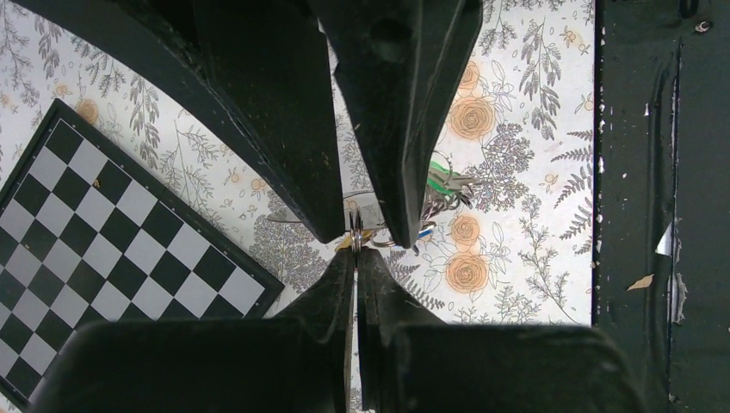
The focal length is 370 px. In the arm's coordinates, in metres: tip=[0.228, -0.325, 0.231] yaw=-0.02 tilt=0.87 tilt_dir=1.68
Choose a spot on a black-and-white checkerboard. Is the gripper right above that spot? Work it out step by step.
Black-and-white checkerboard: at (113, 254)
Spot straight below the gripper: (398, 227)
Error right in the image ≈ -0.300 m
Error up in the image ≈ -0.030 m
Image right, in the arm's axes = (cos(yaw), sin(yaw)) = (cos(-0.02), sin(-0.02)) = (1.000, -0.020)
Image up, in the arm's axes = (-sin(yaw), cos(yaw)) = (0.020, 1.000)
Move = error right × image right + error up × image up = -0.300 × (1.000, -0.020) + (-0.030) × (0.020, 1.000) = (-0.301, -0.024) m
Goal = tip + move = (0.228, -0.325) + (-0.301, -0.024) = (-0.073, -0.349) m
Distance to move = √((-0.301)² + (-0.024)²) = 0.302 m
Lined up (within 0.02 m)? 0.302 ≥ 0.02, so no
